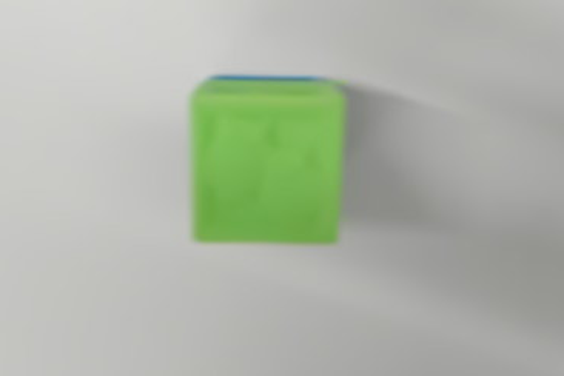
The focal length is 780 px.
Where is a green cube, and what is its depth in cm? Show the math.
Position in the image: (265, 133)
Edge pixels: (194, 158), (341, 161)
Size in pixels = √((341 - 194)² + (161 - 158)²) = 147 px
Physical size ≈ 5.2 cm
Distance = focal length · physical size / size in pixels = 780 · 5.2 / 147 = 27.6 cm
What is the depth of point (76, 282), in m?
0.398
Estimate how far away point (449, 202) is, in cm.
38.5
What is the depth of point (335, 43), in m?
0.364
